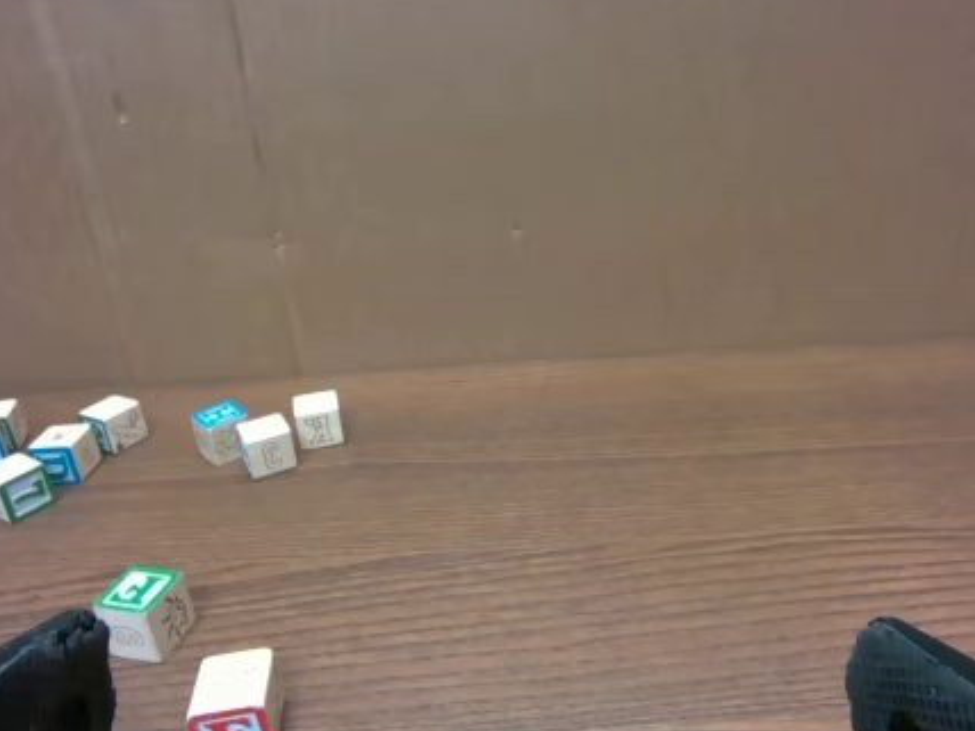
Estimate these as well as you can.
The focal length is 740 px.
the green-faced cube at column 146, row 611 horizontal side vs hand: Left
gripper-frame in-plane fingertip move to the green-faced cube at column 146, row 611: 16 centimeters left, then 16 centimeters down
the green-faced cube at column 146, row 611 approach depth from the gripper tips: 19 centimeters
